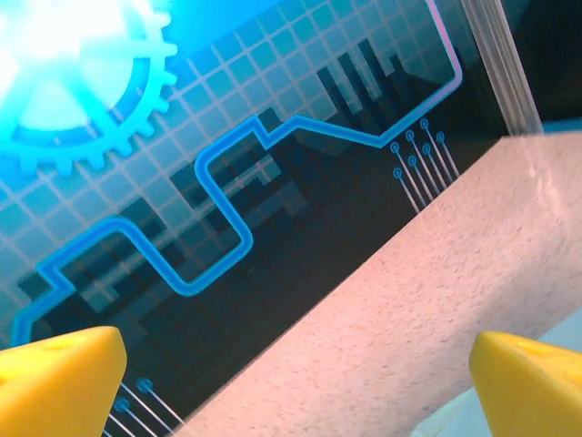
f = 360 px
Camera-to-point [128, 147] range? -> 44.5 cm.
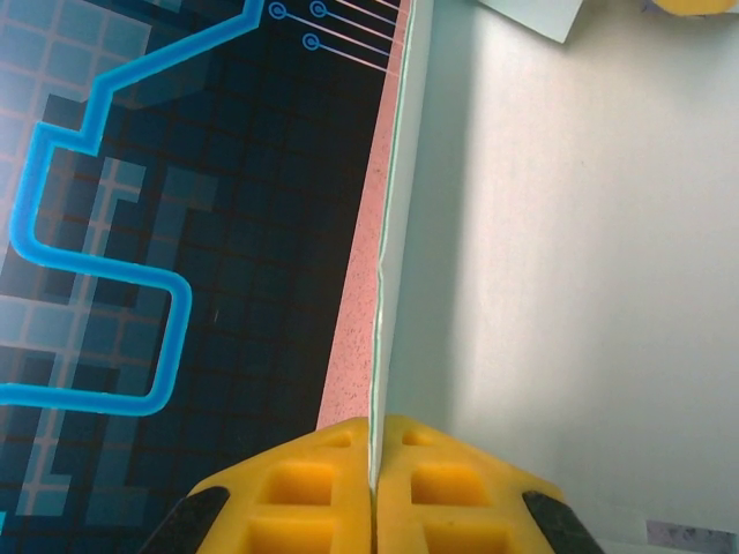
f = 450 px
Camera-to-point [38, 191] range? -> 37.8 cm.
